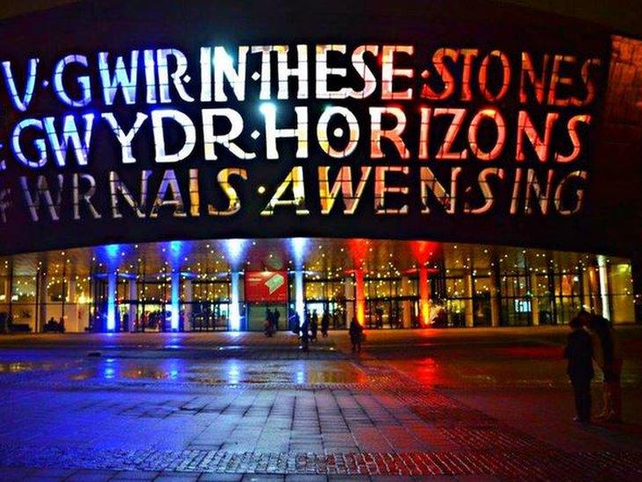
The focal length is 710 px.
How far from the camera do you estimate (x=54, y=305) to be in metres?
66.5

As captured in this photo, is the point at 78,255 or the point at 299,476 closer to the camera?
the point at 299,476

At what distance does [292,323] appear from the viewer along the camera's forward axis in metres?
50.7

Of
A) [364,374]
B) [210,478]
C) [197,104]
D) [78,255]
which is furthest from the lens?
[78,255]

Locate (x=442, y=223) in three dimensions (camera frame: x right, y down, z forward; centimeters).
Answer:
(829, -120, 4884)

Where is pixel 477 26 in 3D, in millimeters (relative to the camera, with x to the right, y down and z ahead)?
(10152, -13904, 46516)

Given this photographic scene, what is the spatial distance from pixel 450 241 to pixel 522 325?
23.3m

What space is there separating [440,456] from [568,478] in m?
1.82

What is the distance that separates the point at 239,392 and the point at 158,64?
3151 centimetres

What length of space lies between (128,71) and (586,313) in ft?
122

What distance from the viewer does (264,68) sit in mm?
44040

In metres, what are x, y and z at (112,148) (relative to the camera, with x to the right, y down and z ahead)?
(-13.64, -6.03, 45.80)

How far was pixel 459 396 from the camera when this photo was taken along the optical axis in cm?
1704

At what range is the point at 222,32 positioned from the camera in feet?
145

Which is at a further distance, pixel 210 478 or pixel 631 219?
pixel 631 219

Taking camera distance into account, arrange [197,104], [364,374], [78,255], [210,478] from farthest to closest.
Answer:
1. [78,255]
2. [197,104]
3. [364,374]
4. [210,478]

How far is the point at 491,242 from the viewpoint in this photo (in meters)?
50.4

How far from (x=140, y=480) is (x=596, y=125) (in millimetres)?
48884

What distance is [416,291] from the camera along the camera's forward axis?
70.0 metres

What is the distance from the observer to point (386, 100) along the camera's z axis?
148 ft

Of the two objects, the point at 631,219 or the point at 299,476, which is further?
the point at 631,219

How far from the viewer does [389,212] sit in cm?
4783

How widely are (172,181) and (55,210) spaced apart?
9284mm
